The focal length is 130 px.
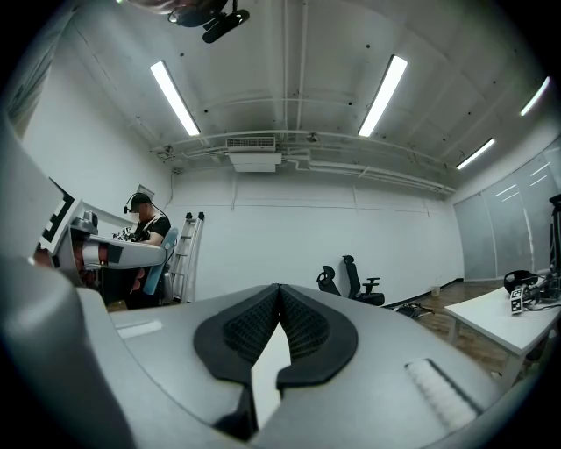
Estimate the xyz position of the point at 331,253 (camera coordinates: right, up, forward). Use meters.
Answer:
(1.177, -0.686, 2.866)

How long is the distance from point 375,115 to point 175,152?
188.06 inches

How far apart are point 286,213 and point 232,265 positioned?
1750mm

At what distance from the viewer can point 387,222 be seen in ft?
10.05

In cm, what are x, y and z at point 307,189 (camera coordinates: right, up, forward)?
(70.3, 85.8, 333.9)

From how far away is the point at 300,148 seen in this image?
109.56 inches

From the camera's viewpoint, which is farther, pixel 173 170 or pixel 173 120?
pixel 173 170

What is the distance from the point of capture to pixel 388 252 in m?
2.85

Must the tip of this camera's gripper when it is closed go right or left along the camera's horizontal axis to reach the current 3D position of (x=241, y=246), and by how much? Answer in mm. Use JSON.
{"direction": "left", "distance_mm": 894}

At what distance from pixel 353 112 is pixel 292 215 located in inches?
108.51

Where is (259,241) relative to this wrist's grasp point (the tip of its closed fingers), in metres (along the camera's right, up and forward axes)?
(-0.460, -0.380, 2.913)

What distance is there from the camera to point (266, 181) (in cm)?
342.9

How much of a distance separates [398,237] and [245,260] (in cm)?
410.8

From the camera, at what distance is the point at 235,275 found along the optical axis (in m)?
2.79

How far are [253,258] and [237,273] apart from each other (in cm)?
51.2

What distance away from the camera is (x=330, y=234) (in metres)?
3.00

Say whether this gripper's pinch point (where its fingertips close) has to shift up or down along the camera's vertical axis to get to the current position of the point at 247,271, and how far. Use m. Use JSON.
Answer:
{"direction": "down", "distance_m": 1.033}

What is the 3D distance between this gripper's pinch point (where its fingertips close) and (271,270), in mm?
2888

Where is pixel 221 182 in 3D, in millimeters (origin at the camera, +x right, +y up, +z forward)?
(-1646, 1124, 3453)

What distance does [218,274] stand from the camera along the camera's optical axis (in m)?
2.79

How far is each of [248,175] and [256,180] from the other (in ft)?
0.90

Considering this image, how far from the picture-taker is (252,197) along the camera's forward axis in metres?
3.33

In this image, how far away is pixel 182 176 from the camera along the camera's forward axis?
3514 mm
